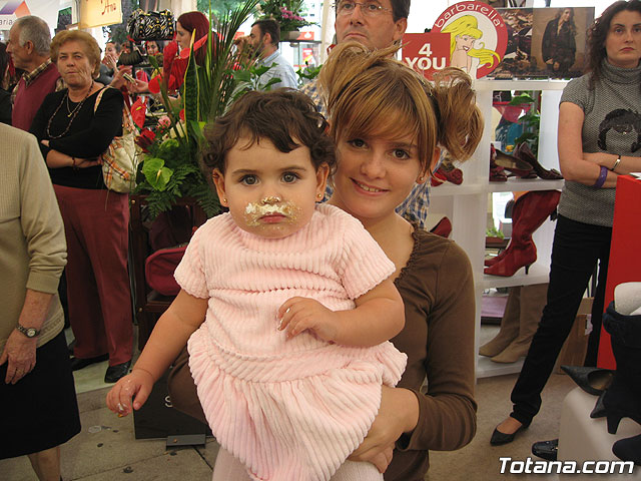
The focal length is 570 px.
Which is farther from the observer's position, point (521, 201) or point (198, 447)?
point (521, 201)

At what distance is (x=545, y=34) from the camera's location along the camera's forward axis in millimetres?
3016

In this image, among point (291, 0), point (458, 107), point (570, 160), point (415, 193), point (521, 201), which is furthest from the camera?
point (291, 0)

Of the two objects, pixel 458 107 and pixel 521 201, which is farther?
pixel 521 201

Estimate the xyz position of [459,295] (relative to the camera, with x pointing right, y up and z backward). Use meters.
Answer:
(0.28, -0.11, -1.15)

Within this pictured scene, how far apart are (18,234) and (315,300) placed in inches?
52.4

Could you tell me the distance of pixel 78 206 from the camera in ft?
10.1

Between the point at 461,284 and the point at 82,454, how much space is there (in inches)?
87.8

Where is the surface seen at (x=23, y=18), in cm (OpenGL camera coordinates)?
(-194, 145, -374)

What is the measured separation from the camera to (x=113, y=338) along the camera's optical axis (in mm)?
3256

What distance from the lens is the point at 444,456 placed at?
2.65m

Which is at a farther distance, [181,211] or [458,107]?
[181,211]

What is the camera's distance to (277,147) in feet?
3.18

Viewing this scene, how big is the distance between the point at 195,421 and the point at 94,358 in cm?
117

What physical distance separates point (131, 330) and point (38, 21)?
82.8 inches

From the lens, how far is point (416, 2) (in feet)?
19.5

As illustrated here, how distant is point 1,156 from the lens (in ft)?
5.95

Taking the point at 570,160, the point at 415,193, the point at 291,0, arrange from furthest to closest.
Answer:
the point at 291,0 → the point at 570,160 → the point at 415,193

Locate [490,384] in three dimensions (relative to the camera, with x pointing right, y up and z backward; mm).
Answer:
(982, -831, -3318)

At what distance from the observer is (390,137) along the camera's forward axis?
1095 millimetres

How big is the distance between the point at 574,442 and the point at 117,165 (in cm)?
255

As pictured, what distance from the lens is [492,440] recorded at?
2.74 metres

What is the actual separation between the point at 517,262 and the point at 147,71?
3.14 metres
